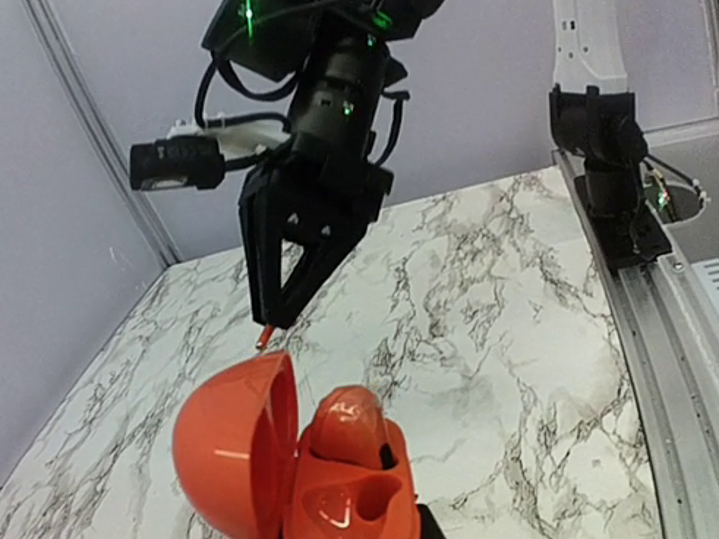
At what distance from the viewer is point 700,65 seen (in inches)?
21.70

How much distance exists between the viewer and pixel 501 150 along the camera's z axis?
706mm

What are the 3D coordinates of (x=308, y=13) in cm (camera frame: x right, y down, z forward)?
(-3.1, -16.0, 28.0)

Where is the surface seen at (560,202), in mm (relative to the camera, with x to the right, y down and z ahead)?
(240, -79, 556)

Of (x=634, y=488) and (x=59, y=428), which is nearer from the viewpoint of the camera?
(x=634, y=488)

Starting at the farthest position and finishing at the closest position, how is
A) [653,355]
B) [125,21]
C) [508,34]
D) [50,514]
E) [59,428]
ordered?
[125,21], [508,34], [59,428], [50,514], [653,355]

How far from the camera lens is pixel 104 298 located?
0.778 metres

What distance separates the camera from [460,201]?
65.4 centimetres

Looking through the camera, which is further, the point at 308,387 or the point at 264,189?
the point at 308,387

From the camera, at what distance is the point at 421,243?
0.604m

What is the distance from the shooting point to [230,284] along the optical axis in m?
0.715

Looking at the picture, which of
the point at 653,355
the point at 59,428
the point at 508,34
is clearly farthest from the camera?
the point at 508,34

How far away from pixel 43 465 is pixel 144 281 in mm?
437

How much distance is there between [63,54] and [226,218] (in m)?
0.443

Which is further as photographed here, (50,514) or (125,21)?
(125,21)

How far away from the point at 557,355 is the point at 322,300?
0.289 metres

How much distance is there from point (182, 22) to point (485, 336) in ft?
2.126

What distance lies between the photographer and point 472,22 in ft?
2.000

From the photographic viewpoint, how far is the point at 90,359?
71.8cm

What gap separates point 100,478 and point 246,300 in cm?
30.1

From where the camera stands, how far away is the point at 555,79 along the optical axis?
0.435 meters

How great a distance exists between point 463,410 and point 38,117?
79.5cm

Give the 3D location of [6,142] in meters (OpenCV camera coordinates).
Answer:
(-0.558, -0.201, 0.627)
